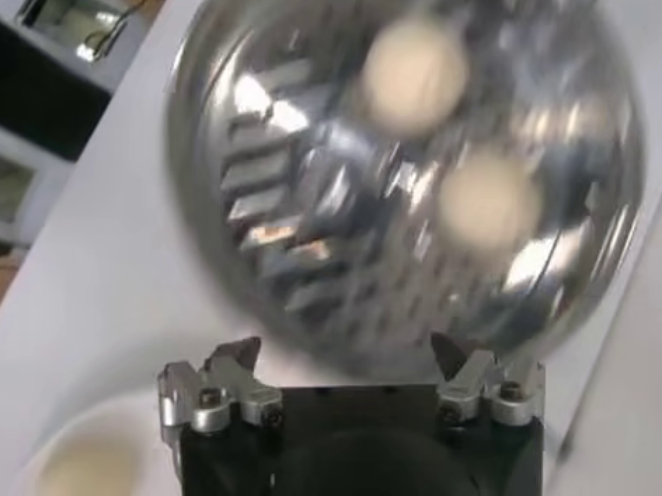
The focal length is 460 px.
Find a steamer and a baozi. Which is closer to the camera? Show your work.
Steamer: pixel (306, 191), depth ~ 33.8 cm
Baozi: pixel (414, 69), depth ~ 30.8 cm
Depths: 30.8 < 33.8
Closer: baozi
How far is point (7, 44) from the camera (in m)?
0.774
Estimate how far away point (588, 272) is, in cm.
28.3
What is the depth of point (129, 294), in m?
0.465
